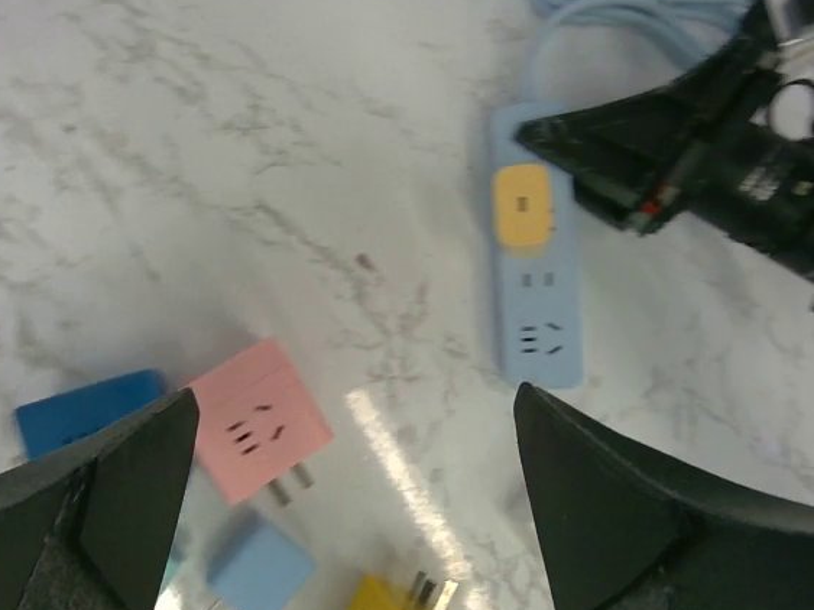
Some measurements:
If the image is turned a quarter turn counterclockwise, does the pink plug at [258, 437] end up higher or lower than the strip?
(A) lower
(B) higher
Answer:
A
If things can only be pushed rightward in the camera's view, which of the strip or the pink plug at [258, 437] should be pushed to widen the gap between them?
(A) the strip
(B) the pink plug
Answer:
A
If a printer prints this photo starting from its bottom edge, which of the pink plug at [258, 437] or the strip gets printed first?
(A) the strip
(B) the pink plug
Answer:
B
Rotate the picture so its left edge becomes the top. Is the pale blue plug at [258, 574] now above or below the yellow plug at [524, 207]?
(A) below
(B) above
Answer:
B
